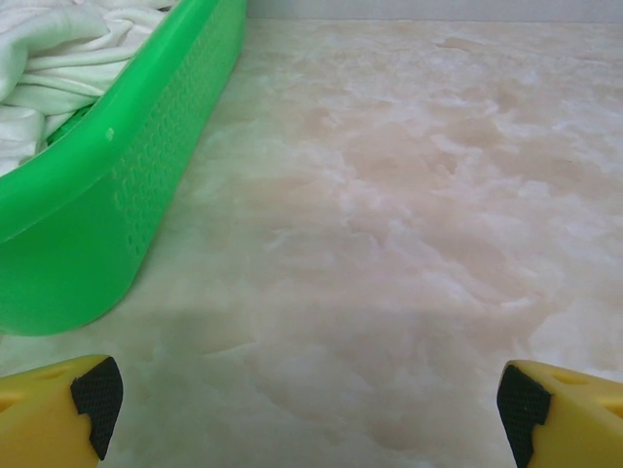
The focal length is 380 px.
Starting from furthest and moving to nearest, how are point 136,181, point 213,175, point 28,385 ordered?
point 213,175 > point 136,181 > point 28,385

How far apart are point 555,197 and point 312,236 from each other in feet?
0.47

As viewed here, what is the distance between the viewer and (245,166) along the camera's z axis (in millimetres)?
242

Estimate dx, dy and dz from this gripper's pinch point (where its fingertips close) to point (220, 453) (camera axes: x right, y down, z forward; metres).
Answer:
(-0.031, 0.043, 0.043)

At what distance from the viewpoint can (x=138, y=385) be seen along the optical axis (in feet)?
0.50

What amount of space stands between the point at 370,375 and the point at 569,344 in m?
0.09

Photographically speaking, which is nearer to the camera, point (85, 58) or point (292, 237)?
point (292, 237)

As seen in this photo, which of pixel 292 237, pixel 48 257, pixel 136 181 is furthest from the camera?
pixel 292 237

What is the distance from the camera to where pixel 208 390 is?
151 millimetres

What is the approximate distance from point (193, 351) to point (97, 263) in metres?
0.05

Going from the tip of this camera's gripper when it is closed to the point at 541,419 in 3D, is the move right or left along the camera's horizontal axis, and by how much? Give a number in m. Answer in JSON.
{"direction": "right", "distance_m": 0.048}

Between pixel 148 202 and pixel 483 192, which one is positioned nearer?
pixel 148 202

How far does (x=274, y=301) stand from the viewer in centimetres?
17.8

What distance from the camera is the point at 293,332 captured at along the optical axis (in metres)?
0.17

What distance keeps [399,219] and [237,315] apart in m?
0.10

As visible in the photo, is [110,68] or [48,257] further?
[110,68]

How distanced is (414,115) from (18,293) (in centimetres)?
25.3

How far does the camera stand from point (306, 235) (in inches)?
8.01

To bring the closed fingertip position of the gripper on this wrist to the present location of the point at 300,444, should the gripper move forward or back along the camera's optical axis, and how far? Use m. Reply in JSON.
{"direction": "forward", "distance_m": 0.044}

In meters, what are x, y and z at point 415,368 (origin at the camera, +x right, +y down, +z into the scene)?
(0.045, 0.053, 0.155)

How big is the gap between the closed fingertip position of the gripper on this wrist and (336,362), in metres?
0.07

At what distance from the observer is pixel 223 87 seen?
0.30 metres

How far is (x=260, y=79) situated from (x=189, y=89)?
0.406 feet

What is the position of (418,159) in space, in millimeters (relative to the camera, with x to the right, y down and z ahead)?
(72, -49, 243)

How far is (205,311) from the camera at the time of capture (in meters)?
0.17

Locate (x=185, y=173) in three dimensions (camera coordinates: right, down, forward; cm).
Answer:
(-7.5, -4.0, 23.9)

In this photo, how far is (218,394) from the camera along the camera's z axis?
150mm
